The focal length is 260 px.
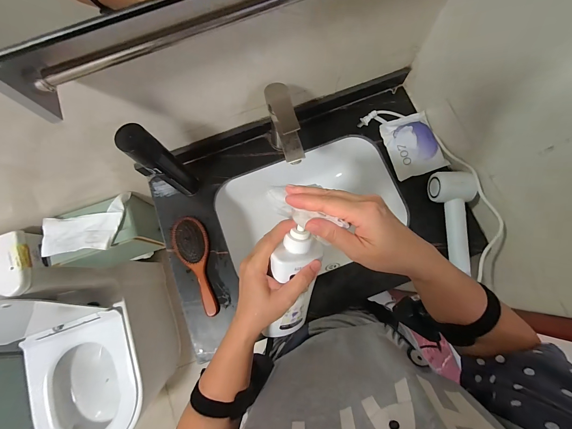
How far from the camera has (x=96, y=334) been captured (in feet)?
3.126

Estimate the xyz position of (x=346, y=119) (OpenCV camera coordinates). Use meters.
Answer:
(0.154, -0.244, 0.668)

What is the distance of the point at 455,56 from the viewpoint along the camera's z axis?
1.702ft

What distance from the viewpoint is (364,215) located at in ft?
0.825

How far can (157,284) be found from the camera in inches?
46.00

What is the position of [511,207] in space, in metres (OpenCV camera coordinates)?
(0.444, -0.013, 0.514)

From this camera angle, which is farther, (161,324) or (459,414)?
(161,324)

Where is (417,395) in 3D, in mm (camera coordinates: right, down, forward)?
(124, 171, 247)

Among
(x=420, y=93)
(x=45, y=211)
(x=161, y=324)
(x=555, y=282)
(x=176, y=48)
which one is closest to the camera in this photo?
(x=176, y=48)

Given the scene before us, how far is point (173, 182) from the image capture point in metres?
0.551

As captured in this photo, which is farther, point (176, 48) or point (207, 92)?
point (207, 92)

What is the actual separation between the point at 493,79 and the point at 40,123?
0.985m

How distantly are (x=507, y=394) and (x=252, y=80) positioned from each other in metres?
0.574

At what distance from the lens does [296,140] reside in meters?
0.507

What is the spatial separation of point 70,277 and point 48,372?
0.354m

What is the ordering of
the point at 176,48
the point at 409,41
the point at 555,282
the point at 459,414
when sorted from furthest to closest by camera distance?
the point at 409,41
the point at 555,282
the point at 176,48
the point at 459,414

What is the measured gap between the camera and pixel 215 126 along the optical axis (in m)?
0.580

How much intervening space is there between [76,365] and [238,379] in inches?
44.92

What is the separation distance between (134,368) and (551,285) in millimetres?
1220

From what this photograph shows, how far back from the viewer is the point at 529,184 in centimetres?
46.7

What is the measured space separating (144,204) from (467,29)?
34.29 inches

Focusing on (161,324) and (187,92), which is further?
(161,324)

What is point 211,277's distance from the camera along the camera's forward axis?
23.71 inches
